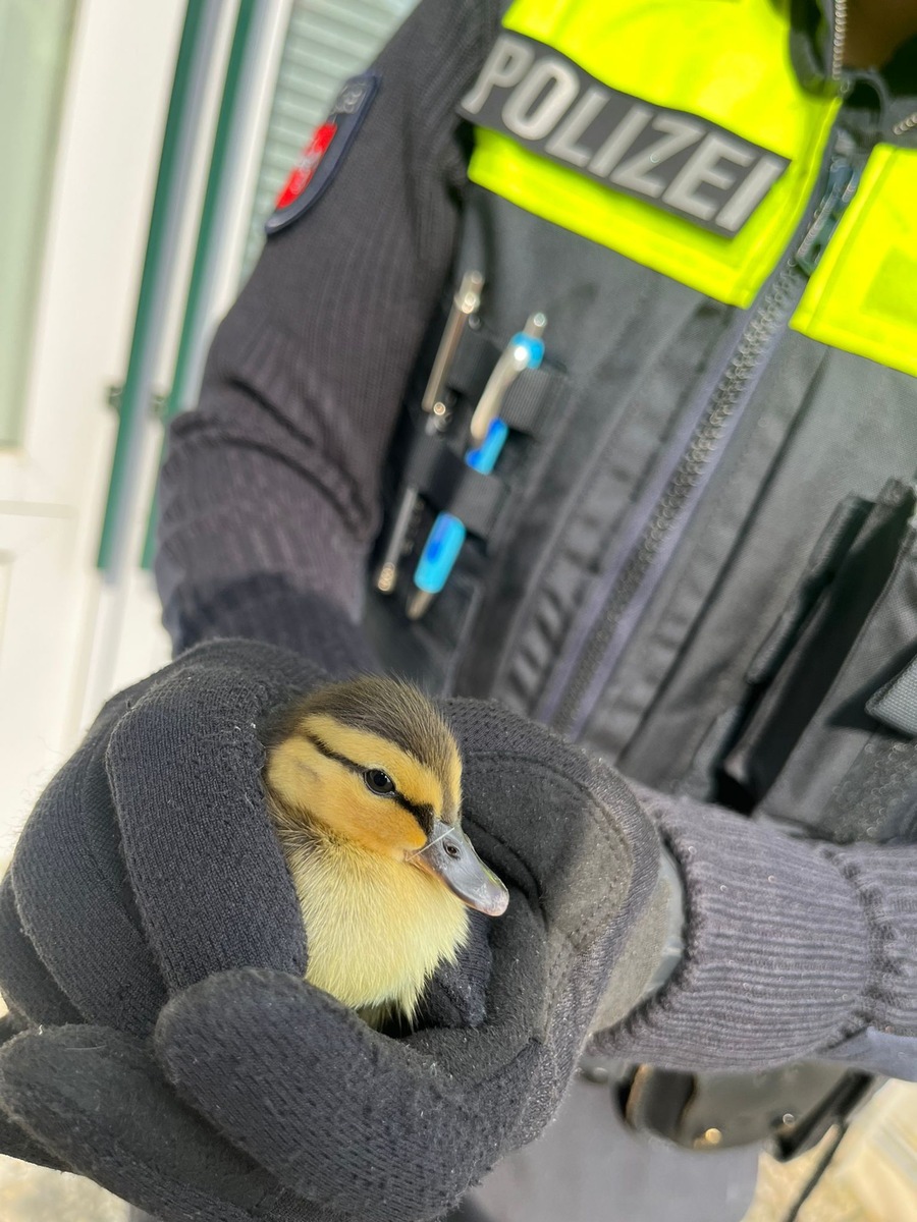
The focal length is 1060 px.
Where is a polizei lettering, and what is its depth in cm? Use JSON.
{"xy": [622, 135], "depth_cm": 38.3}
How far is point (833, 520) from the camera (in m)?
0.378
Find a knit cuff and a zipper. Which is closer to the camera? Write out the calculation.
Knit cuff: pixel (751, 948), depth ≈ 33.3 cm
Zipper: pixel (697, 460), depth ≈ 38.5 cm
Compare the depths: 33.3 < 38.5
Closer: knit cuff
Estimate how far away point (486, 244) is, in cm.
42.4
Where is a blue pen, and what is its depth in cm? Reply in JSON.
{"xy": [478, 460], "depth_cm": 43.8}
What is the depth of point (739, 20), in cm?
36.8
